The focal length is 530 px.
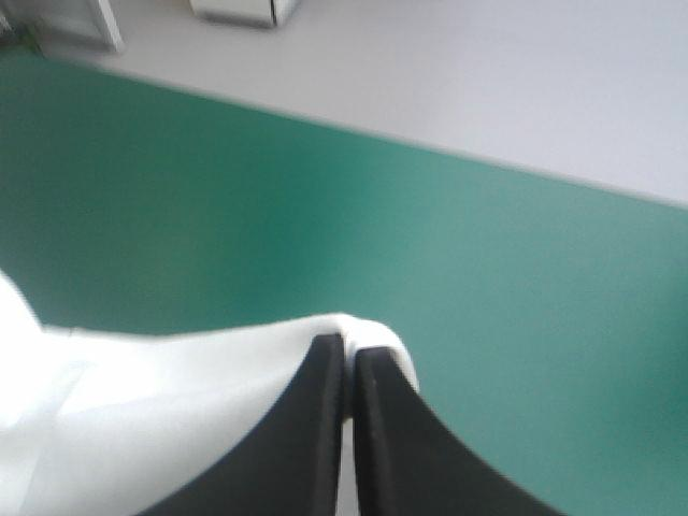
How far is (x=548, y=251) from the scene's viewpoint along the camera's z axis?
2.006ft

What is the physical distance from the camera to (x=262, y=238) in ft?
2.04

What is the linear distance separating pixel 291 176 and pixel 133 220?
0.20m

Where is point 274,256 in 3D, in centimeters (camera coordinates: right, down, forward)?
(-7.8, 2.7, 60.6)

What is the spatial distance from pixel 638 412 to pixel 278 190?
451 mm

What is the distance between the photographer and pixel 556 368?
525mm

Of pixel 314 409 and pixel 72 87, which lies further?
pixel 72 87

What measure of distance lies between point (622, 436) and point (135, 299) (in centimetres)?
49.5

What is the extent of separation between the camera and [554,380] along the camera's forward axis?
1.698 ft

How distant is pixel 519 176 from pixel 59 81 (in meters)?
0.67

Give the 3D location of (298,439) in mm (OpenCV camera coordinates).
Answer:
(-6, 30, 77)

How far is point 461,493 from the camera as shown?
0.207ft

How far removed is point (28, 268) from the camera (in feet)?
1.95

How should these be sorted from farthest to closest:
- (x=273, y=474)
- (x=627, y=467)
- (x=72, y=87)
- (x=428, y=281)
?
(x=72, y=87) → (x=428, y=281) → (x=627, y=467) → (x=273, y=474)

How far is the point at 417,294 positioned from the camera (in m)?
0.58

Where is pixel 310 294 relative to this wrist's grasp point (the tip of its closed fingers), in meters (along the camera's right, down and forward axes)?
(-0.037, 0.034, 0.453)

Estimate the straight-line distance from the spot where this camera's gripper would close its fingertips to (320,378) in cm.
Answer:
2.8

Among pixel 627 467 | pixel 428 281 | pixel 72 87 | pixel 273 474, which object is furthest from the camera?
pixel 72 87

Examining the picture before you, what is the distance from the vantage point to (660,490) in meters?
0.46

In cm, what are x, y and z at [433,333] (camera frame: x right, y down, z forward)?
(9.4, 10.4, 54.7)

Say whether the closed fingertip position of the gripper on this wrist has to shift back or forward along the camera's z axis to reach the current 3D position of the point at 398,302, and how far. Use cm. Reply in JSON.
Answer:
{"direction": "forward", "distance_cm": 44.7}

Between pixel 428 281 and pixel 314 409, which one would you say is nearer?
pixel 314 409

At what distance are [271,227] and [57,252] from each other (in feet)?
0.79

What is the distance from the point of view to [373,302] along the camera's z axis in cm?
56.9

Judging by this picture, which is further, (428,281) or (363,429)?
(428,281)

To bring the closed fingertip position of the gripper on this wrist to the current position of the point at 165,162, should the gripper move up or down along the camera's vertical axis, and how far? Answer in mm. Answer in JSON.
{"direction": "up", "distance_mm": 124}

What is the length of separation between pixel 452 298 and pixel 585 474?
19.9cm
